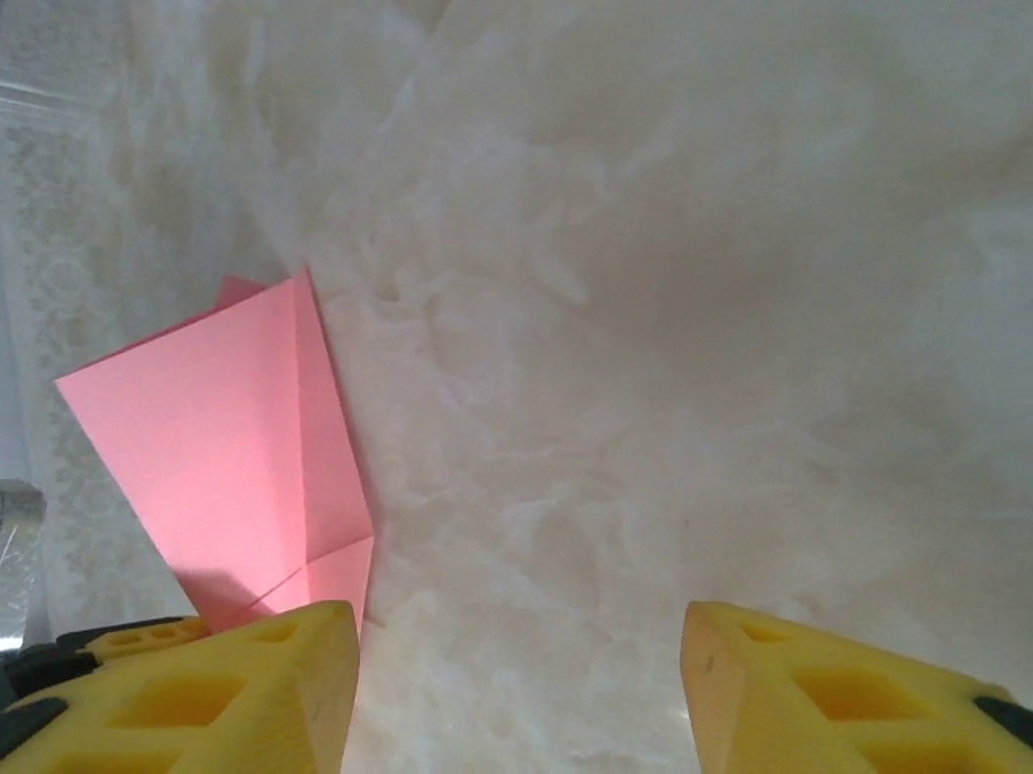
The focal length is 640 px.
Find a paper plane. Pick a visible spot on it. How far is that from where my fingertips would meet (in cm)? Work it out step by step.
Where the fingertips would meet: at (521, 633), depth ≈ 9.3 cm
Paper plane: at (228, 453), depth ≈ 22.4 cm
Ahead = object depth − fingertip depth = 22.4 − 9.3 = 13.1 cm
Right of the fingertips ≈ -10.3 cm
Down from the fingertips ≈ -1.4 cm
Distance = √(ahead² + right² + down²) = √(13.1² + (-10.3)² + (-1.4)²) = 16.7 cm
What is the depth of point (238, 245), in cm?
26.3
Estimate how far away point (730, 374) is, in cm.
12.7
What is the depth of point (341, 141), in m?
0.21
